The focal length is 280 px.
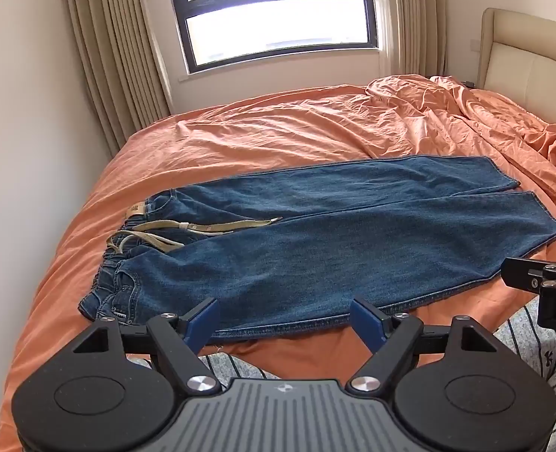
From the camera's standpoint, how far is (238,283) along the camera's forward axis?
0.387 metres

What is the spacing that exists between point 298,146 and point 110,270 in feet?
1.804

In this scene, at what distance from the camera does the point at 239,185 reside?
620mm

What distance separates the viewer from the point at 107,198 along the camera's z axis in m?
0.628

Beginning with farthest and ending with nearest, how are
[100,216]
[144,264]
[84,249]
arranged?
1. [100,216]
2. [84,249]
3. [144,264]

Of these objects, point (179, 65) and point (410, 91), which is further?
point (179, 65)

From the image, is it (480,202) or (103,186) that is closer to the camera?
(480,202)

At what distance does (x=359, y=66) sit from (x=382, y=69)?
188 millimetres

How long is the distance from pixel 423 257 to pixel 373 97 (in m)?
0.827

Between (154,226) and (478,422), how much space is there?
1.796 ft

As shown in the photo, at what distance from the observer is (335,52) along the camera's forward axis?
1.644 metres

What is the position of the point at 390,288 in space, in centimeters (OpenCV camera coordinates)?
(15.3, 8.5, 35.2)

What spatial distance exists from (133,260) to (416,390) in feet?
1.468

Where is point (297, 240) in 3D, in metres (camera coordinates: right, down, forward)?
(0.031, 0.024, 0.444)

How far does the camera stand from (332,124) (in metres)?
0.796

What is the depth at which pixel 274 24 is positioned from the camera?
1590 mm

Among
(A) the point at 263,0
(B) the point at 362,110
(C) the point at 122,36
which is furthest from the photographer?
(A) the point at 263,0

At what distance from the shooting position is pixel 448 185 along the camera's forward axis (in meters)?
0.526

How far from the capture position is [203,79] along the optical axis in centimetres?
162.4

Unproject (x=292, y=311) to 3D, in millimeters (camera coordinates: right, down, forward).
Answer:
(19, 111, 352)

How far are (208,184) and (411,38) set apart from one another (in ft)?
5.909

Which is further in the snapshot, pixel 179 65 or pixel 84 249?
pixel 179 65

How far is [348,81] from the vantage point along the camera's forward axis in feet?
5.743
